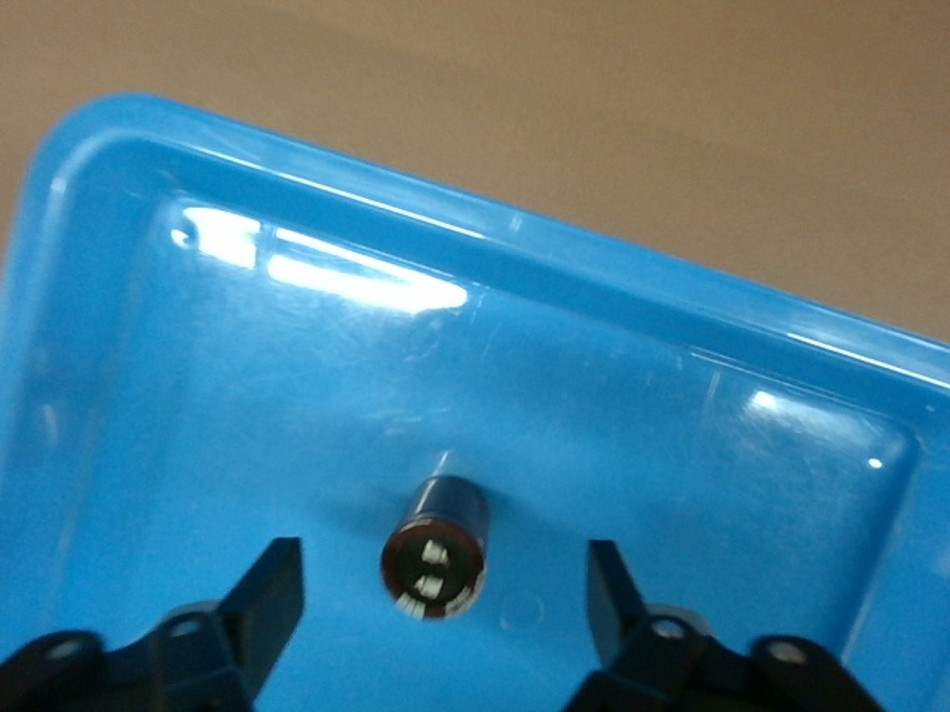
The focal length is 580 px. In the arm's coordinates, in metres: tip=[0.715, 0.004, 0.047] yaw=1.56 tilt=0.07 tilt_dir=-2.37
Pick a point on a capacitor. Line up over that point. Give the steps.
Capacitor: at (434, 548)
Spot straight below the gripper: (443, 579)
Offset right in the image ≈ -0.002 m
Offset up in the image ≈ 0.010 m
Image right, in the arm's axes = (cos(yaw), sin(yaw)) = (cos(1.56), sin(1.56)) = (0.011, 1.000)
Image up, in the arm's axes = (-sin(yaw), cos(yaw)) = (-1.000, 0.011)
Move = offset right × image right + offset up × image up = -0.002 × (0.011, 1.000) + 0.010 × (-1.000, 0.011) = (-0.010, -0.002) m
Target = tip + move = (0.715, 0.004) + (-0.010, -0.002) = (0.705, 0.002) m
Distance to move = √((-0.010)² + (-0.002)²) = 0.010 m
Already lined up (within 0.02 m)? 0.010 < 0.02, so yes
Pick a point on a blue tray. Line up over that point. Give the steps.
Blue tray: at (447, 223)
Spot straight below the gripper: (443, 579)
Offset right in the image ≈ 0.003 m
Offset up in the image ≈ 0.103 m
Image right, in the arm's axes = (cos(yaw), sin(yaw)) = (cos(1.56), sin(1.56)) = (0.011, 1.000)
Image up, in the arm's axes = (-sin(yaw), cos(yaw)) = (-1.000, 0.011)
Move = offset right × image right + offset up × image up = 0.003 × (0.011, 1.000) + 0.103 × (-1.000, 0.011) = (-0.103, 0.004) m
Target = tip + move = (0.715, 0.004) + (-0.103, 0.004) = (0.612, 0.008) m
Distance to move = √((-0.103)² + 0.004²) = 0.103 m
Already lined up (within 0.02 m)? 0.103 ≥ 0.02, so no
